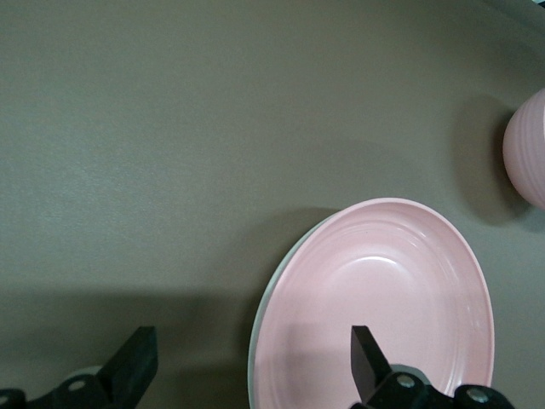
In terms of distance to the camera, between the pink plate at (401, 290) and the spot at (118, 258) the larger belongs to the pink plate at (401, 290).
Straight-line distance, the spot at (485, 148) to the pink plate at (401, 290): 179 millimetres.
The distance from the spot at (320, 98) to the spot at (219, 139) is 87 millimetres.
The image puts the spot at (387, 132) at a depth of 271 millimetres.
